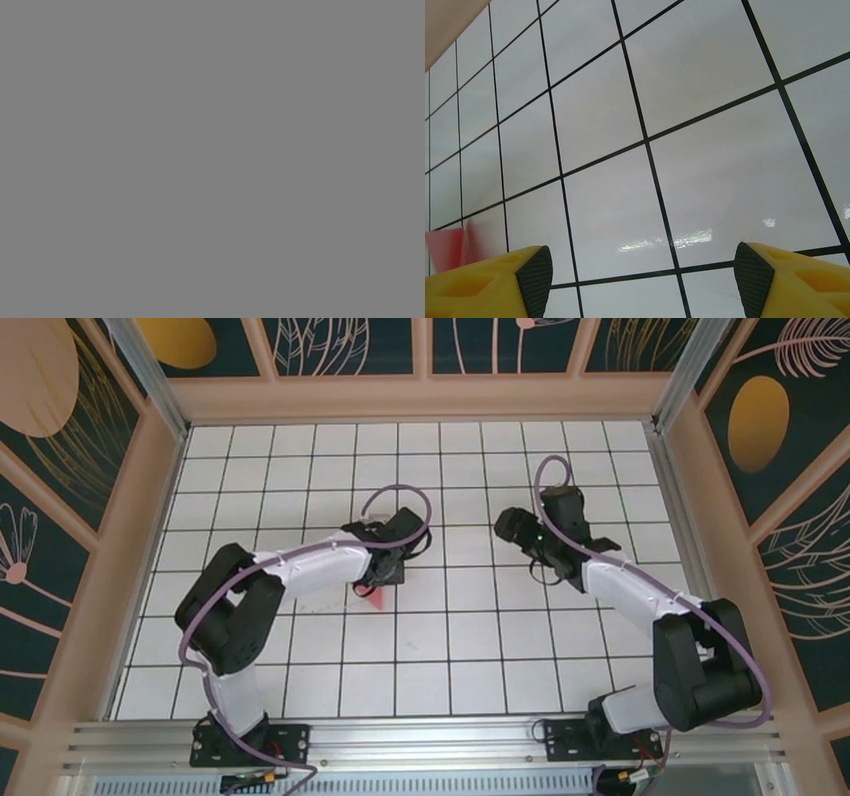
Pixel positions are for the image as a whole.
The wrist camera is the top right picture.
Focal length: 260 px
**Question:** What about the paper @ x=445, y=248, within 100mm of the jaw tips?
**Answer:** No.

